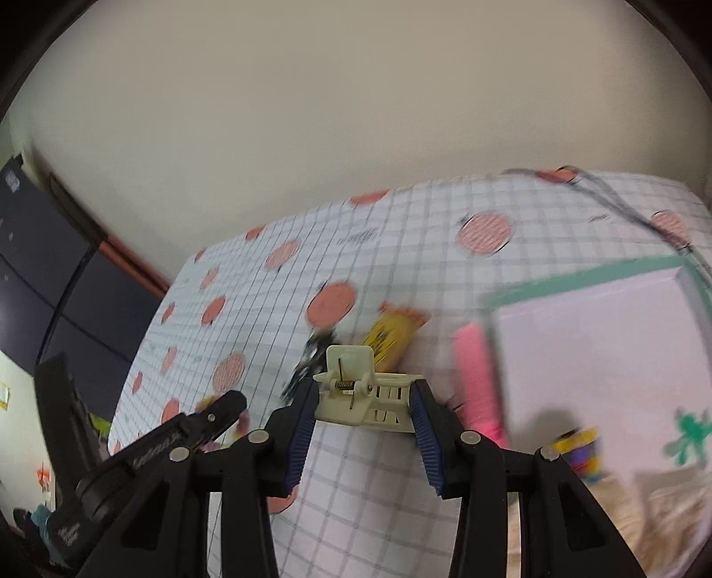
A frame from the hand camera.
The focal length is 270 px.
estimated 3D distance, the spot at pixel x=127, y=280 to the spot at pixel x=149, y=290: 16.9 centimeters
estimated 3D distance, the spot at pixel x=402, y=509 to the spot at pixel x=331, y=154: 50.1 centimeters
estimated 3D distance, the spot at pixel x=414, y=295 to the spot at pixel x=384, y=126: 28.0 centimeters
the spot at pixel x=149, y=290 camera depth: 130.0 centimeters
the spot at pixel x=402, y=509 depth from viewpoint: 17.0 centimeters
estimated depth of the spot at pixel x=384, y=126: 34.9 centimeters
